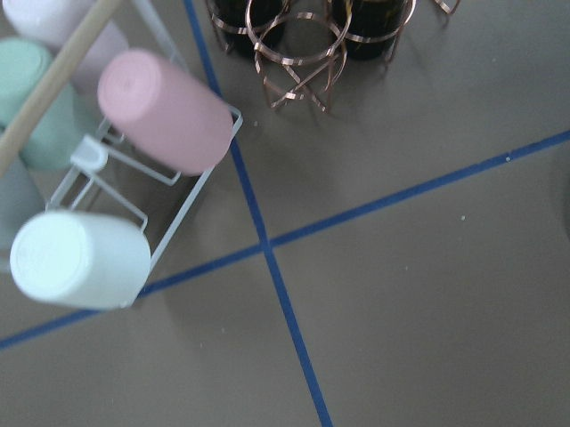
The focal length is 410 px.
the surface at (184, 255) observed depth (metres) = 0.429
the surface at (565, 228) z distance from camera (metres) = 0.412
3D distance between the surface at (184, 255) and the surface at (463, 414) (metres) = 0.314
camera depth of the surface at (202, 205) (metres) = 0.435
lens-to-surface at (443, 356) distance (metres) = 0.401
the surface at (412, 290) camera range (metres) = 0.411
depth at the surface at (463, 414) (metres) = 0.393
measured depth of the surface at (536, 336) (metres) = 0.400
